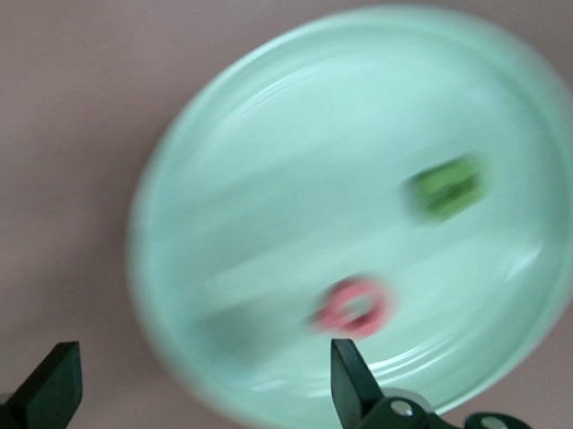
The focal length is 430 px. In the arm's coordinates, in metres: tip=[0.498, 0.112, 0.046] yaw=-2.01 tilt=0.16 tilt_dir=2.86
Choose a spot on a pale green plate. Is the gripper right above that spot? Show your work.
Pale green plate: pixel (242, 204)
Going straight down, the gripper lands at: (207, 293)
Offset right in the picture ≈ 0.017 m
Offset up in the picture ≈ 0.043 m
Picture right, in the arm's axes = (cos(yaw), sin(yaw)) = (cos(-2.01), sin(-2.01)) = (-0.425, -0.905)
Picture up, in the arm's axes = (-sin(yaw), cos(yaw)) = (0.905, -0.425)
Move = offset right × picture right + offset up × picture up = 0.017 × (-0.425, -0.905) + 0.043 × (0.905, -0.425) = (0.032, -0.034) m
Goal = tip + move = (0.498, 0.112) + (0.032, -0.034) = (0.530, 0.078) m
Distance to move = √(0.032² + (-0.034)²) = 0.047 m
Lined up (within 0.02 m)? 0.047 ≥ 0.02, so no
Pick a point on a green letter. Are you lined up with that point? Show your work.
Green letter: pixel (449, 185)
Going straight down, the gripper lands at: (207, 293)
Offset right in the picture ≈ 0.114 m
Offset up in the picture ≈ 0.050 m
Picture right, in the arm's axes = (cos(yaw), sin(yaw)) = (cos(-2.01), sin(-2.01)) = (-0.425, -0.905)
Picture up, in the arm's axes = (-sin(yaw), cos(yaw)) = (0.905, -0.425)
Move = offset right × picture right + offset up × picture up = 0.114 × (-0.425, -0.905) + 0.050 × (0.905, -0.425) = (-0.003, -0.124) m
Goal = tip + move = (0.498, 0.112) + (-0.003, -0.124) = (0.495, -0.012) m
Distance to move = √((-0.003)² + (-0.124)²) = 0.124 m
Lined up (within 0.02 m)? 0.124 ≥ 0.02, so no
